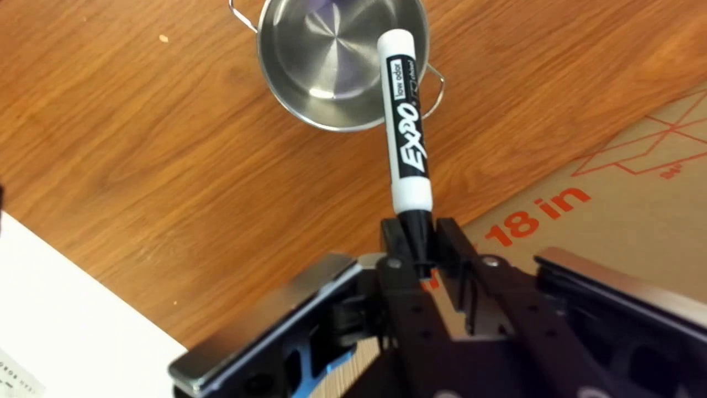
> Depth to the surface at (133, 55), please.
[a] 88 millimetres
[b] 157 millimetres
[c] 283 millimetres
c
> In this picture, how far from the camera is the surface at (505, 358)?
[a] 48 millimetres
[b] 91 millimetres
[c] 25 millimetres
b
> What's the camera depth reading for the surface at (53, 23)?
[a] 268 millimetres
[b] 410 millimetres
a
